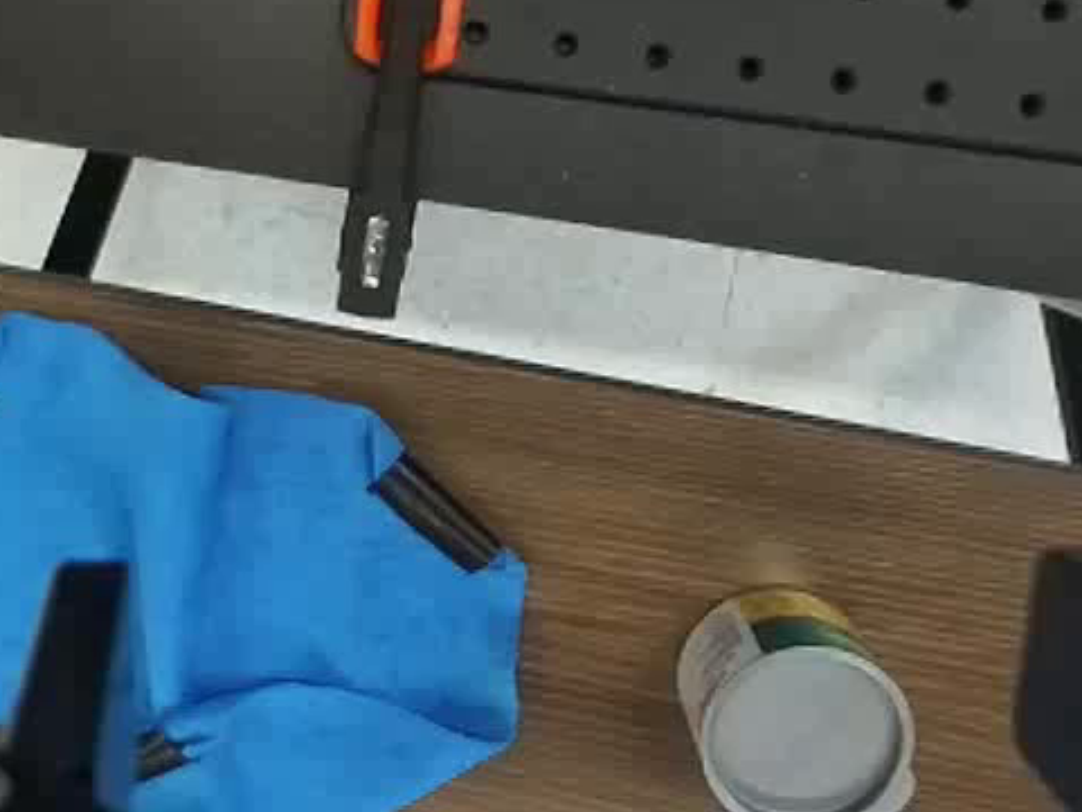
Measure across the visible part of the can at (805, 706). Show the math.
Physical span: about 6.3 cm
Opposite edges: (690, 744), (892, 679)
Apparent span = sqrt((892 - 690)^2 + (744 - 679)^2) = 212 px
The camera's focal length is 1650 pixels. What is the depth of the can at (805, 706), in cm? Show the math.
Distance from the camera = focal length * physical span / apparent span = 1650 * 6.3 / 212 = 49.0 cm
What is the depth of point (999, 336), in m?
1.180
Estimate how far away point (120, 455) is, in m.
0.573
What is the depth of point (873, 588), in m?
0.553
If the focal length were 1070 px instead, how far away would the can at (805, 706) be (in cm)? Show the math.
Distance from the camera = focal length * physical span / apparent span = 1070 * 6.3 / 212 = 31.8 cm
